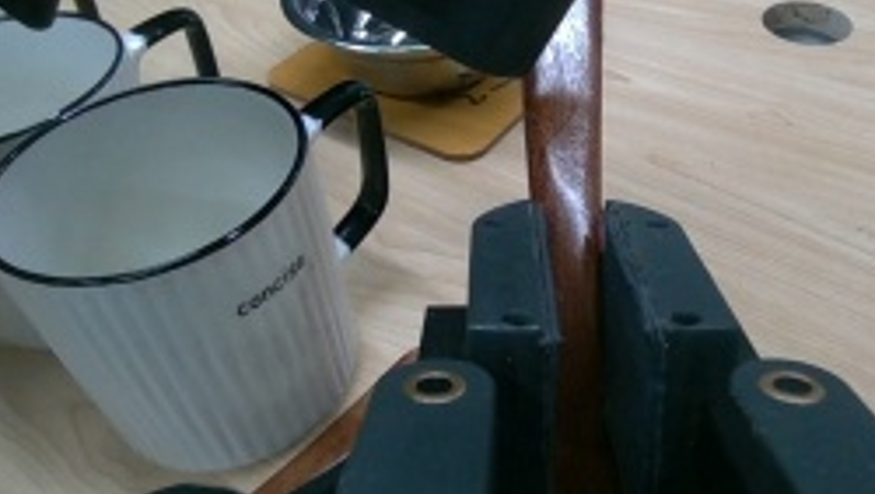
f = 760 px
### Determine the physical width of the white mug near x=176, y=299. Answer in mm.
approx. 86 millimetres

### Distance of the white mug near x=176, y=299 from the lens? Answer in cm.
approx. 18.6 centimetres

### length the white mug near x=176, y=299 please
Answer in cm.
approx. 12.5 centimetres

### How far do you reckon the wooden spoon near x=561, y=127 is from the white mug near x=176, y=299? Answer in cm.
approx. 12.7 centimetres

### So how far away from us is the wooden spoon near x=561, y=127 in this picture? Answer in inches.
approx. 3.9 inches

